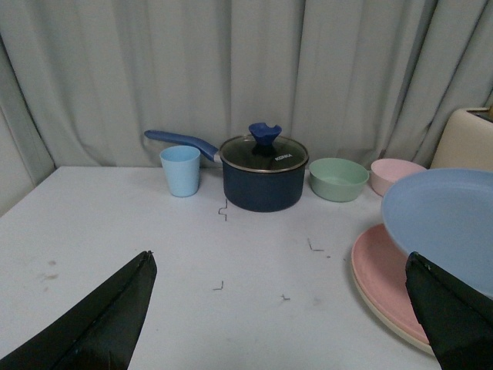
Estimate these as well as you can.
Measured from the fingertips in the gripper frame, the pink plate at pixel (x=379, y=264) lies 18.4cm right, 24.6cm down and 25.2cm forward.
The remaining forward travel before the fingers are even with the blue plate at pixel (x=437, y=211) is 26.9cm.
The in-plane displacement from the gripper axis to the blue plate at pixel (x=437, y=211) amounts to 25.3cm right and 16.6cm down.
